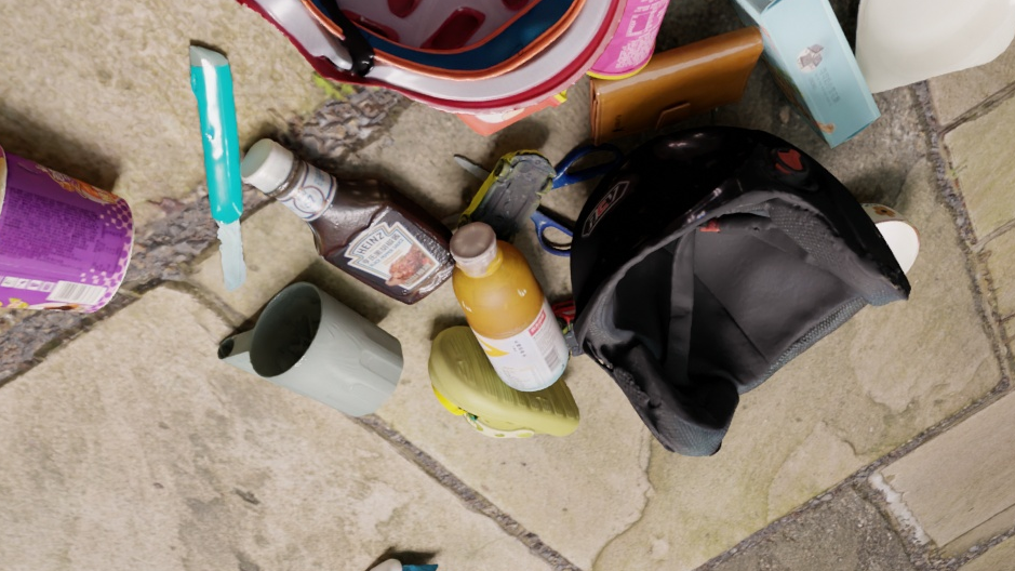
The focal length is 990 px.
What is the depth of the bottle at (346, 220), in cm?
77.6
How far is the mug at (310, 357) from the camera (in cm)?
84.0
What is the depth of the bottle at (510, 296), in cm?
82.3
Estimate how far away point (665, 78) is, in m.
0.766
